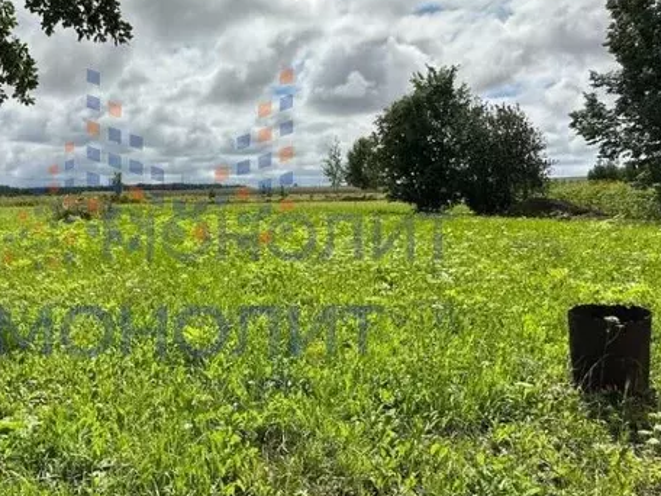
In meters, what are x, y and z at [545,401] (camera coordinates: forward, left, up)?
(4.59, -1.44, -1.11)

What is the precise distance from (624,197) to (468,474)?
32.8 meters

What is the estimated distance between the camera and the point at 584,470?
3726 millimetres

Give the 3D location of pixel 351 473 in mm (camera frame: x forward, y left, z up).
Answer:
(3395, -58, -1314)

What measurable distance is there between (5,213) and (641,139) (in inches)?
1041

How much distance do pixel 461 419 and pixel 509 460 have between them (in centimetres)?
55

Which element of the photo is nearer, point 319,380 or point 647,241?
point 319,380

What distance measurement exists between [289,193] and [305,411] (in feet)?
111

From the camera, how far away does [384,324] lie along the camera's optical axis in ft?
20.1

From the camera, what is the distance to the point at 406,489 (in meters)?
3.31

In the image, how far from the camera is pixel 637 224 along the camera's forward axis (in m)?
22.4

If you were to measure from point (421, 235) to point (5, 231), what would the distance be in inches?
457

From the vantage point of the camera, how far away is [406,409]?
13.9 feet

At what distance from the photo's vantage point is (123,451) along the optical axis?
316cm

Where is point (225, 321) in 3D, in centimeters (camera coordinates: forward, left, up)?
(590, 121, -80)

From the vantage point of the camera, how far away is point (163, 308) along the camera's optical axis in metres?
6.29

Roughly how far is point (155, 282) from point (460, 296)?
4.14m

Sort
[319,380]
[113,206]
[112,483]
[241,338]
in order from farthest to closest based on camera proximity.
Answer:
[113,206] → [241,338] → [319,380] → [112,483]

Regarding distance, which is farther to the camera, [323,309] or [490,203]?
[490,203]

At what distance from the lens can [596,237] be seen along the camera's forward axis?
15.8 meters

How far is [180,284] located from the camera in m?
7.61

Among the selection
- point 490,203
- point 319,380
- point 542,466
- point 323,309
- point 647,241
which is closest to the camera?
point 542,466
